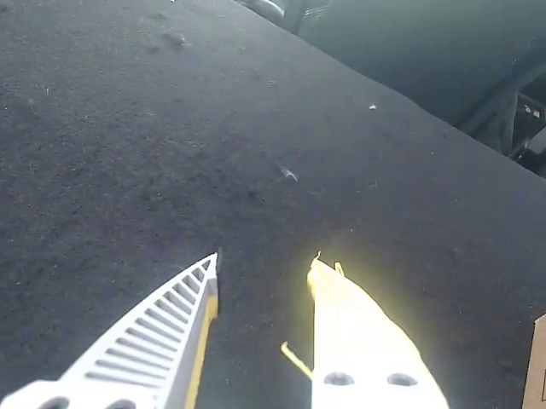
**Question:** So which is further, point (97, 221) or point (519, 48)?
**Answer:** Point (519, 48).

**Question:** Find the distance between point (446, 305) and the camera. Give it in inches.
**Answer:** Approx. 9.7 inches.

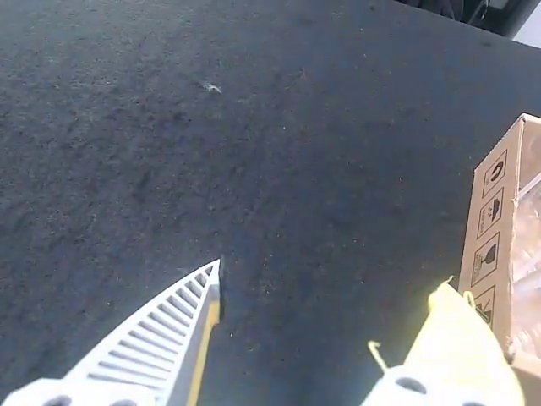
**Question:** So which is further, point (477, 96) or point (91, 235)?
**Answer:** Point (477, 96).

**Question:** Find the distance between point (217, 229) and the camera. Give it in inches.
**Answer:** Approx. 8.6 inches.

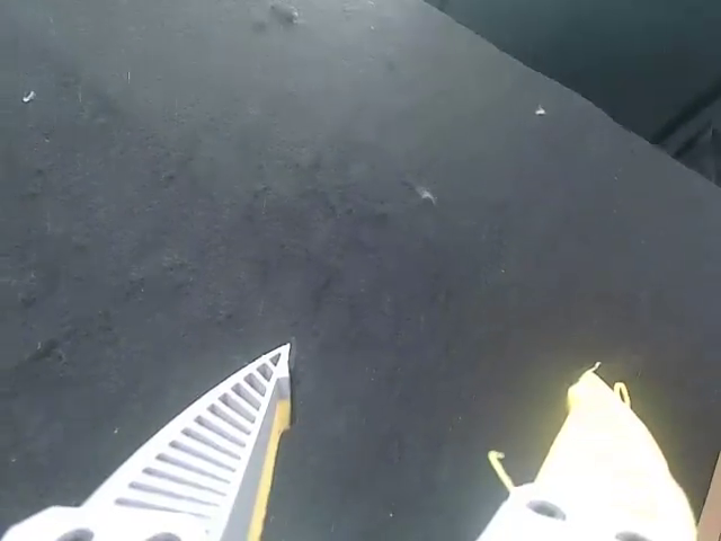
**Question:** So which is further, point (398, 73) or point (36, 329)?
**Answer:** Point (398, 73).

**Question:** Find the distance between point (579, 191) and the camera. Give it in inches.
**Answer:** Approx. 13.3 inches.

